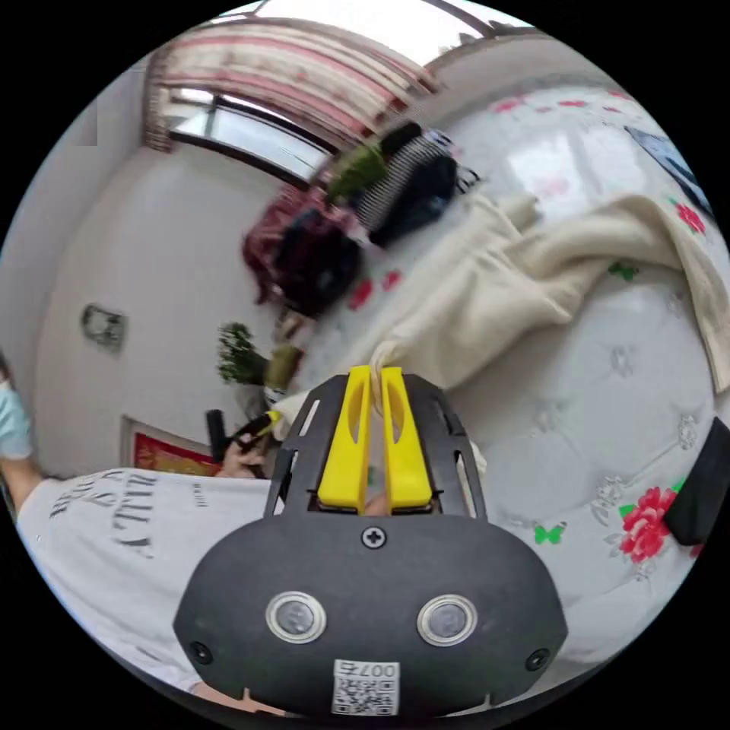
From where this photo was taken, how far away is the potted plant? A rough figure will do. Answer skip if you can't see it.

146 cm.

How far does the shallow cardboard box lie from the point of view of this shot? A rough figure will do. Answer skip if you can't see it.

skip

